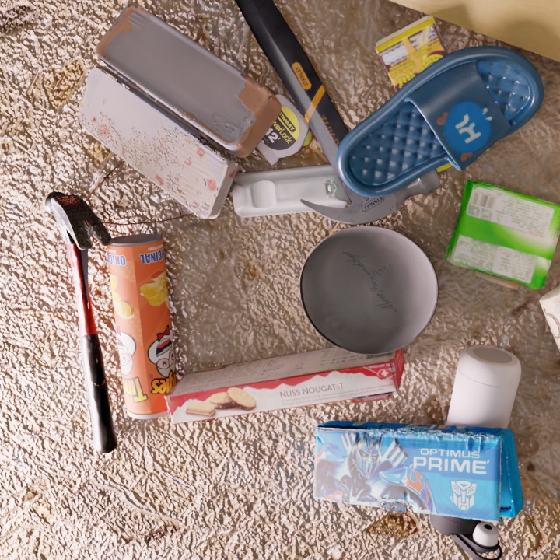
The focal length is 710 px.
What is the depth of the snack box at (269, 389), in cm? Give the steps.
Edges: (166, 395), (404, 368)
Physical size parallel to the image plane: about 27.7 cm
Apparent size = sqrt((404 - 166)^2 + (395 - 368)^2) = 240 px
Depth = focal length * physical size / apparent size = 710 * 27.7 / 240 = 81.9 cm
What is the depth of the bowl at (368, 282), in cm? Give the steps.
Edges: (300, 289), (438, 289)
Physical size parallel to the image plane: about 15.3 cm
Apparent size = 438 - 300 = 138 px
Depth = focal length * physical size / apparent size = 710 * 15.3 / 138 = 78.7 cm
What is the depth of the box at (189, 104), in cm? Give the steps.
Edges: (97, 44), (255, 148)
Physical size parallel to the image plane: about 19.8 cm
Apparent size = sqrt((255 - 97)^2 + (148 - 44)^2) = 189 px
Depth = focal length * physical size / apparent size = 710 * 19.8 / 189 = 74.4 cm
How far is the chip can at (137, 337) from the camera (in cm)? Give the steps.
Edges: (133, 235), (154, 418)
Physical size parallel to the image plane: about 21.8 cm
Apparent size = sqrt((154 - 133)^2 + (418 - 235)^2) = 184 px
Depth = focal length * physical size / apparent size = 710 * 21.8 / 184 = 84.1 cm
